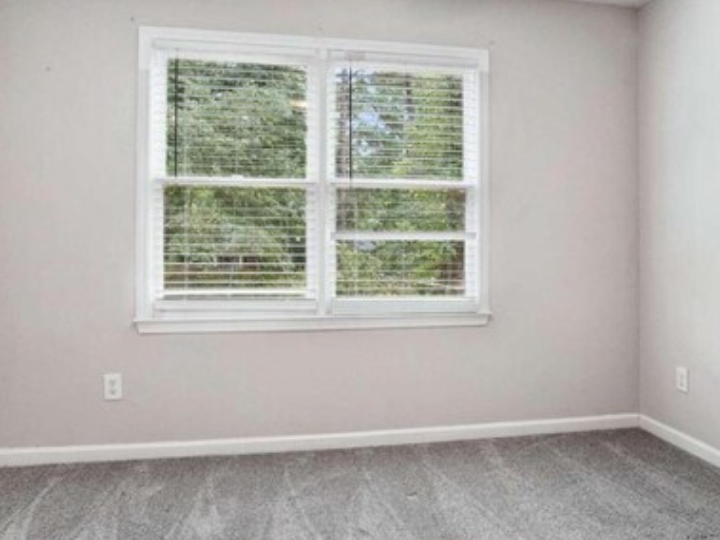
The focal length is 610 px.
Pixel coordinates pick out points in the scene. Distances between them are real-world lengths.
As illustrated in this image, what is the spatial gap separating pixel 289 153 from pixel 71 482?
1873mm

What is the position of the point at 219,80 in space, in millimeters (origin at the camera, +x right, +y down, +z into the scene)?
(-729, -988, 3162)

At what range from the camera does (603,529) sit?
93.0 inches

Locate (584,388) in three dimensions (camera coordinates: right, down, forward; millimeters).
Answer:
(1314, 690, 3541)

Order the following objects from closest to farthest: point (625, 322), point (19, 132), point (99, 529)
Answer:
point (99, 529)
point (19, 132)
point (625, 322)

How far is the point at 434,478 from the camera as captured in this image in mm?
2889

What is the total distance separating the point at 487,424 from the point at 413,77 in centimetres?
199

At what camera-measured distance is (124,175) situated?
3.09 meters

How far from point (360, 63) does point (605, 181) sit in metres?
1.58

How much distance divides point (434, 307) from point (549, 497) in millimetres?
1148

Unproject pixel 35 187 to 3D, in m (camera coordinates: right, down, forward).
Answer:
(-1.58, -0.41, 3.03)

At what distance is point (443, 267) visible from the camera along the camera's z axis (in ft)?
11.3

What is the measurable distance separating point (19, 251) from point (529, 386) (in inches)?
109

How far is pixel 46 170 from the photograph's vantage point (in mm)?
3029

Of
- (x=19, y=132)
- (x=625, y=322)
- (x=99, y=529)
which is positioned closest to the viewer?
(x=99, y=529)

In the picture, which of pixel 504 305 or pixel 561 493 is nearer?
pixel 561 493

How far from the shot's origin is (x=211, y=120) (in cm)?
317

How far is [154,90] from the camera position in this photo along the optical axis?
3.11 metres

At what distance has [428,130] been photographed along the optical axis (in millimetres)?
3356

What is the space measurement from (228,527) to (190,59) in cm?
223

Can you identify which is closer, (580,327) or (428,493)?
(428,493)

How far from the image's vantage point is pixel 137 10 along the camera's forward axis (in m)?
3.05

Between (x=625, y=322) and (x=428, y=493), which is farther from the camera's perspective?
(x=625, y=322)
